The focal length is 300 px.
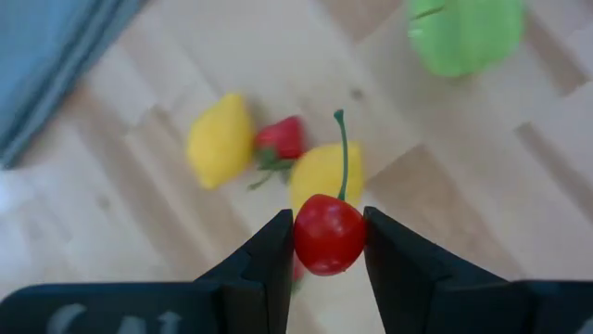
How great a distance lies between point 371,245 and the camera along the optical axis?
9.3cm

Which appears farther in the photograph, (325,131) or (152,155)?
(152,155)

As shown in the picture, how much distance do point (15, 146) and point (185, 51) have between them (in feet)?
0.62

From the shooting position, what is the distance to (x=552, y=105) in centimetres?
16.7

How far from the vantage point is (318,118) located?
203mm

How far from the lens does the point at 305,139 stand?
0.677 ft

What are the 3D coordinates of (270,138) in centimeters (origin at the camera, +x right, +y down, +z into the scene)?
(-1.8, -1.9, 18.4)

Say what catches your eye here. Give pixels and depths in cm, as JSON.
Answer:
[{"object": "red cherry", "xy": [328, 233], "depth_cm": 9.3}]

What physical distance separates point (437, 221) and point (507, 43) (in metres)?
0.10

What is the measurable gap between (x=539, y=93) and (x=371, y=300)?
0.535 ft

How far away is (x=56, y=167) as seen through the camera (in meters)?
0.27

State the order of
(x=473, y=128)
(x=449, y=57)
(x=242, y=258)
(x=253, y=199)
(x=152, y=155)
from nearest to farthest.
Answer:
(x=242, y=258)
(x=449, y=57)
(x=473, y=128)
(x=253, y=199)
(x=152, y=155)

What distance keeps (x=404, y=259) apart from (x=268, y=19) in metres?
0.19

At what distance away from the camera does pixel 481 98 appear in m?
0.18

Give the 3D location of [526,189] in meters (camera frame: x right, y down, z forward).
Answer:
(0.133, 0.011, 0.174)

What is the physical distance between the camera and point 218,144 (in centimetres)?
18.4

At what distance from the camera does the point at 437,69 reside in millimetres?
158

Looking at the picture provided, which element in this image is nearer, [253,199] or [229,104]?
[229,104]
